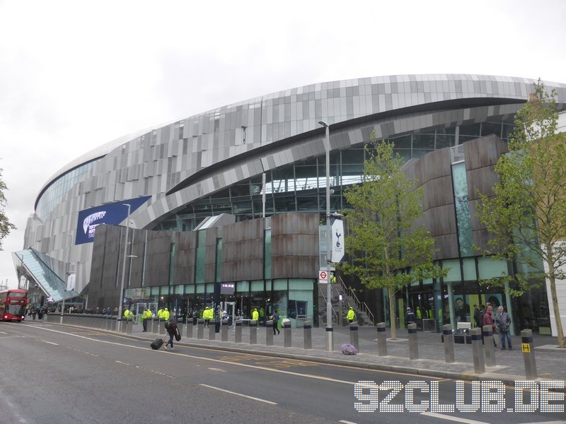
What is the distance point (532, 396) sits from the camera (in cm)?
877

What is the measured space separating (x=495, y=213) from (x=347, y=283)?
2168 cm

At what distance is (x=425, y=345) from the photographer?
18.5 metres

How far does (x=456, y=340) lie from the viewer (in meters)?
19.5

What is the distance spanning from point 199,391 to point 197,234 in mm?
35007

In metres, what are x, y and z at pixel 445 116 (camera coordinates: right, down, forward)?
(18.29, -10.72, 46.62)

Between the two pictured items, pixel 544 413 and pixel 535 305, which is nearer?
pixel 544 413

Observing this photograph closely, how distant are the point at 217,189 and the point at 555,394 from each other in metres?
47.2

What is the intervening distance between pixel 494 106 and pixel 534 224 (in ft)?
109

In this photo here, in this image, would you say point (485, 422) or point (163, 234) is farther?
point (163, 234)

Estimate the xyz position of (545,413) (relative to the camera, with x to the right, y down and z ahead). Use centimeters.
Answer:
(467, 359, 735)

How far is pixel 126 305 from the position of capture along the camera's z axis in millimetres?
50875

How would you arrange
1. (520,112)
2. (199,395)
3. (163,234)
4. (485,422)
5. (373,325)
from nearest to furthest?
(485,422)
(199,395)
(520,112)
(373,325)
(163,234)

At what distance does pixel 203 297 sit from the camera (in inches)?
1641

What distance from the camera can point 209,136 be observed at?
6097 cm

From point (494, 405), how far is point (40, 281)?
71176 mm

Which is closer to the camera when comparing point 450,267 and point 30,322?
point 450,267

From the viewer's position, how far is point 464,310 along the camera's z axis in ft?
77.6

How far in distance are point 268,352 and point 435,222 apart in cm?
1370

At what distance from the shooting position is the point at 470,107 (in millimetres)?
49344

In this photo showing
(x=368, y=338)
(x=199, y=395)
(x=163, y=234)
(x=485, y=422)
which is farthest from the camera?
(x=163, y=234)

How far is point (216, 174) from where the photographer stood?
2361 inches

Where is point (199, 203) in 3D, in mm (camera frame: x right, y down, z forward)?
(-11540, -1217, 56969)
